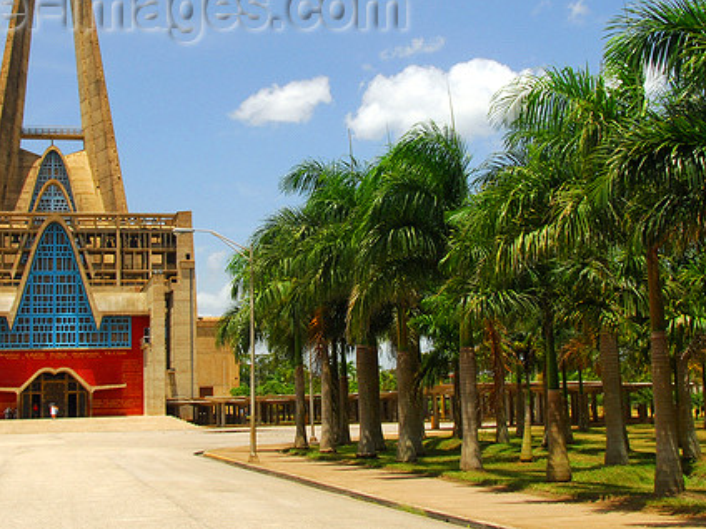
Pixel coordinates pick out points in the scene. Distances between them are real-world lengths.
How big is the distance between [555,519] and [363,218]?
12.7 meters

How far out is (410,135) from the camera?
1045 inches

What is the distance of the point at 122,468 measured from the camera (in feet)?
116

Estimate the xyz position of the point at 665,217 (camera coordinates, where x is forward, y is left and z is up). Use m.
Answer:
(16.02, -4.90, 0.75)

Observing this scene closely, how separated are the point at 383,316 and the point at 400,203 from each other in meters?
9.79

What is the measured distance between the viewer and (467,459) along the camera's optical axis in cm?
2667

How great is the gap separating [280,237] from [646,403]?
134ft

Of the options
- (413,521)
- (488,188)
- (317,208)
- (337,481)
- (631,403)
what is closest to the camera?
(413,521)

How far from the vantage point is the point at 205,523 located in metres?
17.2

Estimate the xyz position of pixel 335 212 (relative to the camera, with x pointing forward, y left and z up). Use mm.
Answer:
(33707, 577, 1737)

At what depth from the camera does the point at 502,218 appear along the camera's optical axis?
788 inches

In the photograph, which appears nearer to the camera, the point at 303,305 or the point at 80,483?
the point at 80,483

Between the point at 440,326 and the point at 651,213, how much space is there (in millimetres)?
20616

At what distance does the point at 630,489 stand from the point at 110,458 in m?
27.2

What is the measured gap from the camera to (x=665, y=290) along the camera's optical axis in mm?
26746

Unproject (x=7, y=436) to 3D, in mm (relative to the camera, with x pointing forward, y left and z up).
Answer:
(71977, 24190, -12047)

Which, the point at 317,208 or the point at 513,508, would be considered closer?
the point at 513,508

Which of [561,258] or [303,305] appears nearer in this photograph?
[561,258]

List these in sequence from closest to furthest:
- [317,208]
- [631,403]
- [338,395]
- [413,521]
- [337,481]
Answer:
[413,521] < [337,481] < [317,208] < [338,395] < [631,403]

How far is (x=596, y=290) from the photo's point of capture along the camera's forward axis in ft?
77.6

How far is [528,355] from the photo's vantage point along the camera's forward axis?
43.3 meters

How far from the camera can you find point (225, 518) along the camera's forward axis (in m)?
18.0

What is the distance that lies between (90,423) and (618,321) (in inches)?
2387
